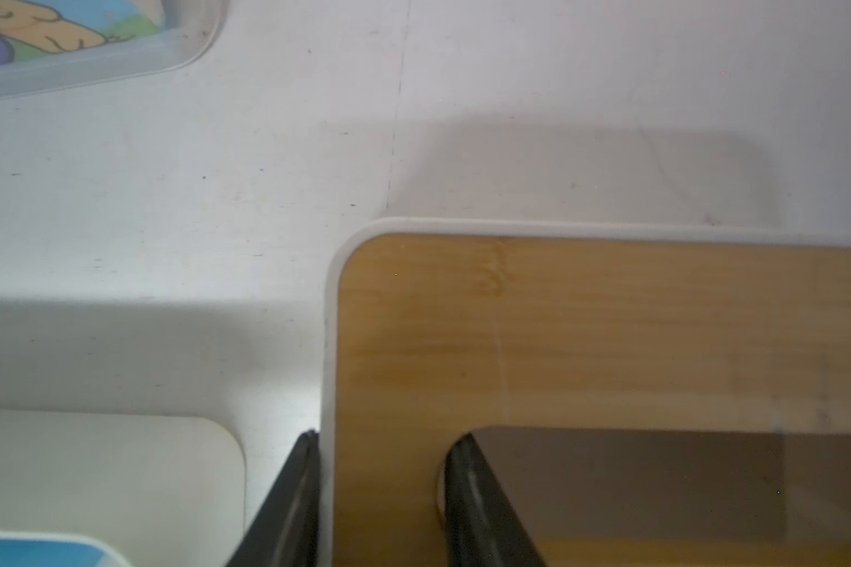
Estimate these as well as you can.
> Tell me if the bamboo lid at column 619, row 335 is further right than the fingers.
yes
